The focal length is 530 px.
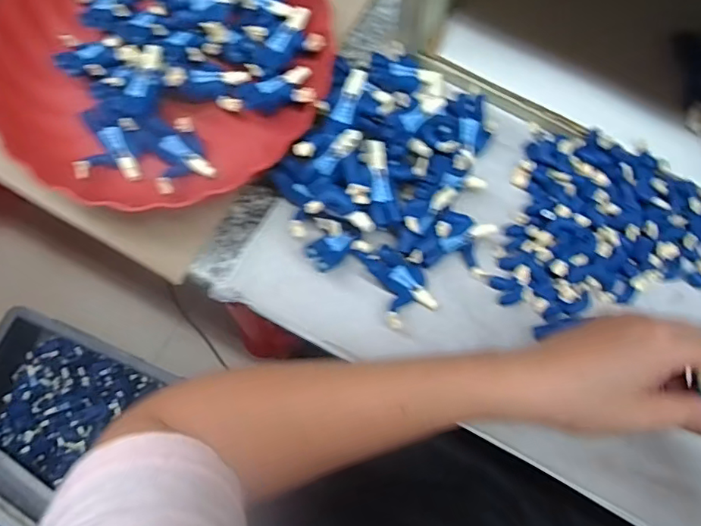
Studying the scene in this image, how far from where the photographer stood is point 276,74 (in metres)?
0.411

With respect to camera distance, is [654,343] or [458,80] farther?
[458,80]

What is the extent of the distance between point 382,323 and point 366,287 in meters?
0.029

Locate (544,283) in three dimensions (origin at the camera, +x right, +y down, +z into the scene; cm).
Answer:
(13.8, 1.4, 36.9)

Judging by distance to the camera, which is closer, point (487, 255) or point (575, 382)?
point (575, 382)

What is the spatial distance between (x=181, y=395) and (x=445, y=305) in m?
0.189

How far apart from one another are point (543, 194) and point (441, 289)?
104mm

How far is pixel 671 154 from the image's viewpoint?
39.1 centimetres

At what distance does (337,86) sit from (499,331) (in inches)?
8.16

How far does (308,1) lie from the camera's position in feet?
1.341

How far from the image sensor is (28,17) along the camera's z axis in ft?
1.364

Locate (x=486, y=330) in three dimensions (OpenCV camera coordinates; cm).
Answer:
(9.8, 4.8, 37.3)

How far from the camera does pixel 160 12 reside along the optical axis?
1.421 feet

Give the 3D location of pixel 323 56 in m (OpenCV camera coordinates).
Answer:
(-0.019, -0.153, 0.400)

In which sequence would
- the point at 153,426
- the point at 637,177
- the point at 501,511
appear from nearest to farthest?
1. the point at 153,426
2. the point at 637,177
3. the point at 501,511

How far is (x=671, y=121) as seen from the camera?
1.283ft

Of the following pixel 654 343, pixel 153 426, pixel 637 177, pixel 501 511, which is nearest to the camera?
pixel 654 343

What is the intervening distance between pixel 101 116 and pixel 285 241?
6.22 inches

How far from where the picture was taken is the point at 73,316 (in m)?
1.190

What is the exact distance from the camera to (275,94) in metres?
0.400

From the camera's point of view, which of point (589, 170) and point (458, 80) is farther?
point (458, 80)

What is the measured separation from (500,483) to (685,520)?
0.448ft

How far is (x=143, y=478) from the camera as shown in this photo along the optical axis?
23.4 cm
